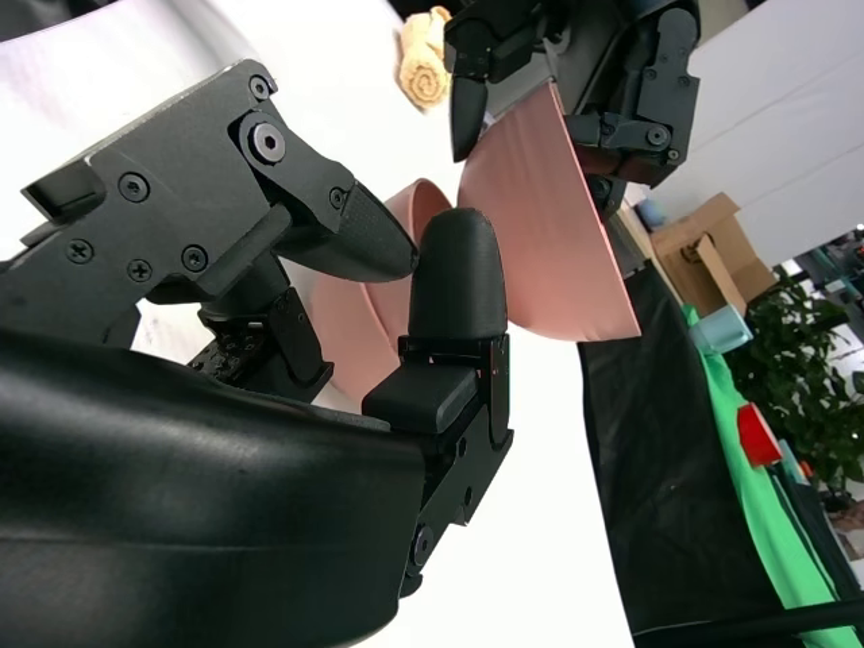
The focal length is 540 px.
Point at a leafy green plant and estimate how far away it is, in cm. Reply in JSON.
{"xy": [785, 371], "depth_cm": 346.9}
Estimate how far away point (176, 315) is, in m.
0.217
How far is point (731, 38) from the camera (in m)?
1.904
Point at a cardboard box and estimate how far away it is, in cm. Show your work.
Location: (706, 255)
Opposite edges: (688, 216), (744, 310)
Apparent span = √((744 - 688)² + (310 - 216)²) = 109 px
Actual span ≈ 40.1 cm
Depth = focal length × actual span / apparent span = 540 × 40.1 / 109 = 198.7 cm
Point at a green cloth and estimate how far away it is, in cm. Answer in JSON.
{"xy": [802, 581], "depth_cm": 67.2}
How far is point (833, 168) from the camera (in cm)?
208.2
